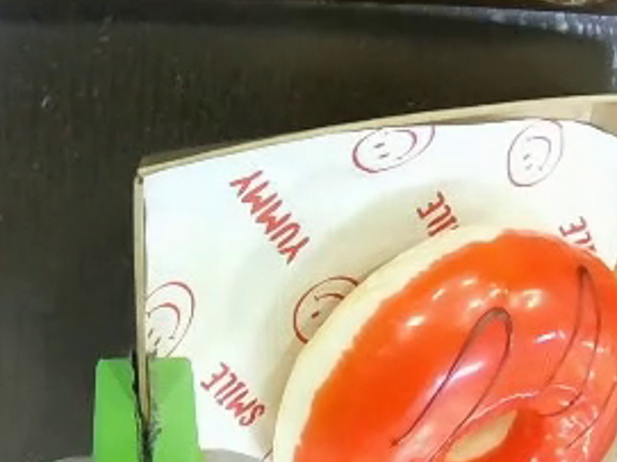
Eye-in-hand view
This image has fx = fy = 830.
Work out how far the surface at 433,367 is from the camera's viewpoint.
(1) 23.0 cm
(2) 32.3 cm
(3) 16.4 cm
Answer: 3
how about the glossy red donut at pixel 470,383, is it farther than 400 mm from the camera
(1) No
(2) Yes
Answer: 1
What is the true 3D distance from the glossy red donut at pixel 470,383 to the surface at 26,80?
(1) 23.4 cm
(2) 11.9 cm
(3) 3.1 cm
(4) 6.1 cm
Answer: 2
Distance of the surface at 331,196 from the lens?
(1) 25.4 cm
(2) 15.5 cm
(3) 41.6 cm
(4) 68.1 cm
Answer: 2
